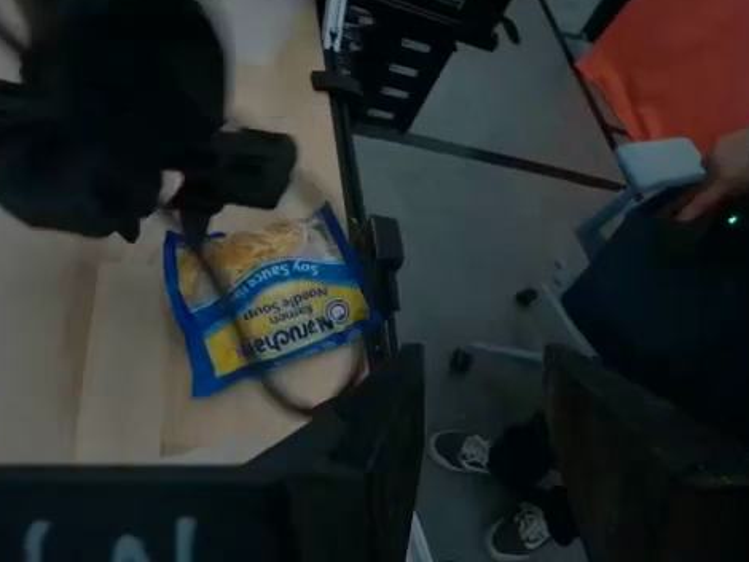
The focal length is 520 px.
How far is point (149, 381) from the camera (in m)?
0.349
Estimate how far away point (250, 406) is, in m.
0.372
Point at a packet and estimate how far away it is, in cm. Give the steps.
Location: (286, 265)
Endpoints: (175, 316), (359, 272)
Size in pixels = √((359 − 175)² + (316 − 272)²) = 189 px
Physical size ≈ 14.2 cm
Distance = focal length × physical size / size in pixels = 520 × 14.2 / 189 = 39.1 cm
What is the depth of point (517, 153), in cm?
230.8
